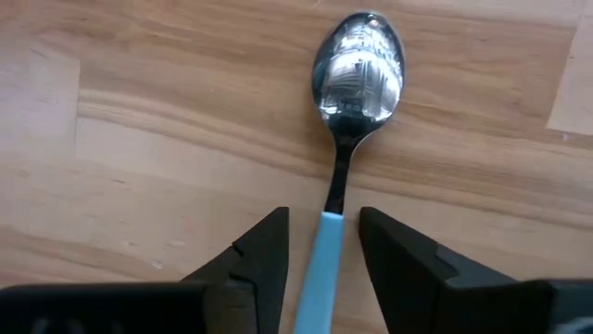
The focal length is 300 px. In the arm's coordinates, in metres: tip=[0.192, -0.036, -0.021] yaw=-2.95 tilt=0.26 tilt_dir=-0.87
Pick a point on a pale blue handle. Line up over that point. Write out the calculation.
Pale blue handle: pixel (318, 295)
Where the gripper would land: (330, 219)
Offset right in the image ~ -0.003 m
Offset up in the image ~ -0.027 m
Image right, in the arm's axes = (cos(yaw), sin(yaw)) = (cos(-2.95), sin(-2.95)) = (-0.982, -0.190)
Image up, in the arm's axes = (-sin(yaw), cos(yaw)) = (0.190, -0.982)
Move = offset right * image right + offset up * image up = -0.003 * (-0.982, -0.190) + (-0.027) * (0.190, -0.982) = (-0.002, 0.027) m
Target = tip + move = (0.192, -0.036) + (-0.002, 0.027) = (0.190, -0.009) m
Distance to move = sqrt((-0.002)**2 + 0.027**2) = 0.027 m
Already lined up (within 0.02 m)? 0.027 >= 0.02, so no
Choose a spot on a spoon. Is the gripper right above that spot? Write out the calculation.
Spoon: pixel (359, 69)
Where the gripper would land: (330, 219)
Offset right in the image ~ 0.009 m
Offset up in the image ~ 0.051 m
Image right, in the arm's axes = (cos(yaw), sin(yaw)) = (cos(-2.95), sin(-2.95)) = (-0.982, -0.190)
Image up, in the arm's axes = (-sin(yaw), cos(yaw)) = (0.190, -0.982)
Move = offset right * image right + offset up * image up = 0.009 * (-0.982, -0.190) + 0.051 * (0.190, -0.982) = (0.001, -0.052) m
Target = tip + move = (0.192, -0.036) + (0.001, -0.052) = (0.193, -0.088) m
Distance to move = sqrt(0.001**2 + (-0.052)**2) = 0.052 m
Lined up (within 0.02 m)? 0.052 >= 0.02, so no
